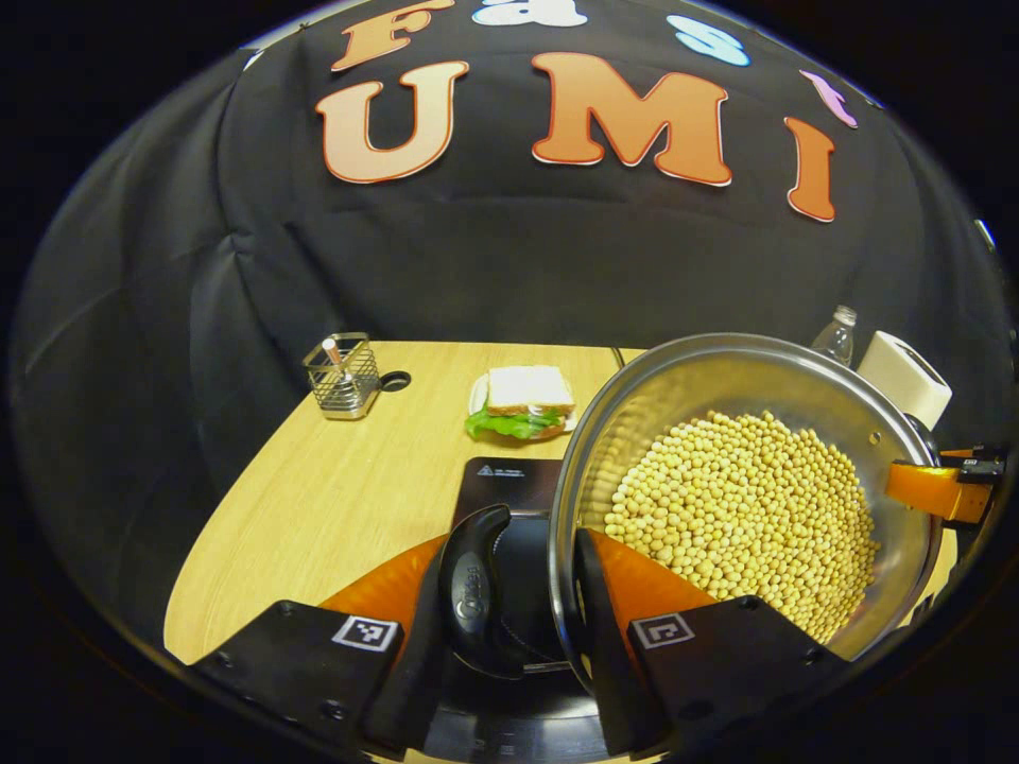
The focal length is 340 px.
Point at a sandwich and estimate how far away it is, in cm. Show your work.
Position in the image: (525, 412)
Opposite edges: (484, 402), (573, 402)
Size in pixels = 573 − 484 = 89 px
Actual size ≈ 10.3 cm
Distance = focal length × actual size ÷ size in pixels = 340 × 10.3 ÷ 89 = 39.3 cm
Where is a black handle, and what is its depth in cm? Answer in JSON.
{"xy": [469, 582], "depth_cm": 9.0}
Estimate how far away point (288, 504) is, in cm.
28.1
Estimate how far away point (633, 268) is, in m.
0.50
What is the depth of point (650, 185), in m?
0.40
